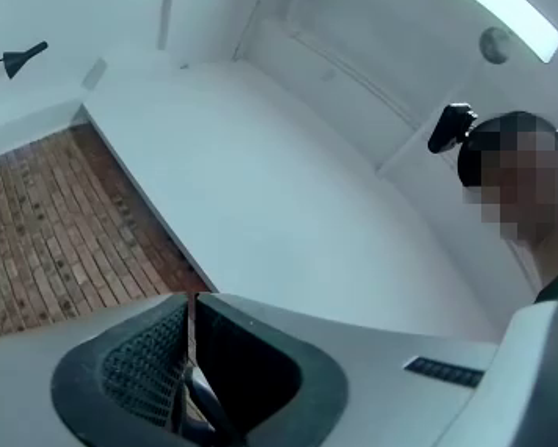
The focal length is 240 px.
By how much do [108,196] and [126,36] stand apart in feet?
3.412

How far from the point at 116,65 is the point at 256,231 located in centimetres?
125.9

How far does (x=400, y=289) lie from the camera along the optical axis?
1.456 metres

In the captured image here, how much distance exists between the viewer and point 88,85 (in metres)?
0.931

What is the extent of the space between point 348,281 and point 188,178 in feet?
3.204

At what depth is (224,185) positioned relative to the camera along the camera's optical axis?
1.168 meters

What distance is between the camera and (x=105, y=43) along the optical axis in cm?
86.6

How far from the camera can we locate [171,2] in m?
0.948

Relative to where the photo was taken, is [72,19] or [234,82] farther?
[234,82]

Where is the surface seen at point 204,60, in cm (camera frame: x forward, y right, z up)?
(159.4, -53.4, 134.9)

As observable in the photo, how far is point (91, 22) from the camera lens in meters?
0.698

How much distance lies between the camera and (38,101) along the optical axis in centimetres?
73.3

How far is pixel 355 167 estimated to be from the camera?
1.785 meters

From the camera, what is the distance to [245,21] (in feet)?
5.119

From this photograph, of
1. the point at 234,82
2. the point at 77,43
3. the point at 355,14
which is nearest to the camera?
the point at 77,43

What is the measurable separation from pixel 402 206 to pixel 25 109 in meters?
2.587

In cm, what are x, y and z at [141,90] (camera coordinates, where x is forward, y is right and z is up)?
(118.4, -84.4, 86.8)

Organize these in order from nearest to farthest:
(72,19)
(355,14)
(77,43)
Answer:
(72,19) → (77,43) → (355,14)

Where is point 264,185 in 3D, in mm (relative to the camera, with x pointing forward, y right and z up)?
(1291, -75, 202)

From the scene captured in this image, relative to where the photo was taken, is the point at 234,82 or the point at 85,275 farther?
the point at 234,82

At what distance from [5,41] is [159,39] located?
996mm

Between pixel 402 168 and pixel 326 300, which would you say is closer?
pixel 326 300

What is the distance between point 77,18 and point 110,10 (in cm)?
20.3
